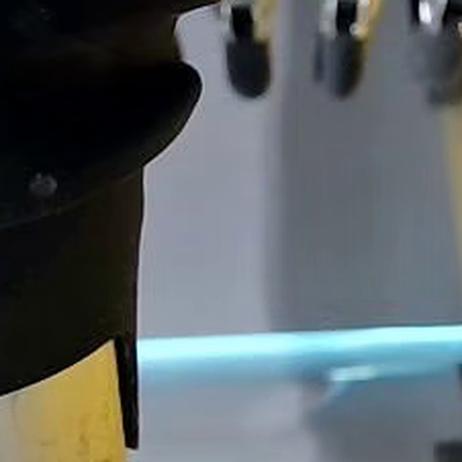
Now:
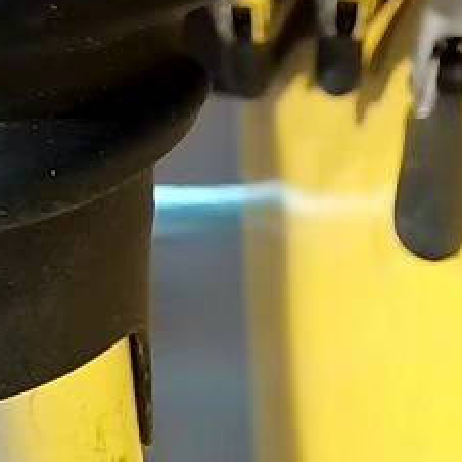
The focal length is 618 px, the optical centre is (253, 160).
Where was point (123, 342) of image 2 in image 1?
on the gripper
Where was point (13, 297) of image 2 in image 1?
on the gripper
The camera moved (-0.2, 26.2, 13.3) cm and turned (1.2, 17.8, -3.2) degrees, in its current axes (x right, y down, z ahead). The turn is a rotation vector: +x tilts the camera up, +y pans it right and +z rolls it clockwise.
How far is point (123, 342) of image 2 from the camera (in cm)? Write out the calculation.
In image 1: it moves with the camera, so can't triangulate
Depth ≈ 8.5 cm
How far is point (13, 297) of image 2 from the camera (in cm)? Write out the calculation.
In image 1: it moves with the camera, so can't triangulate
Depth ≈ 7.4 cm
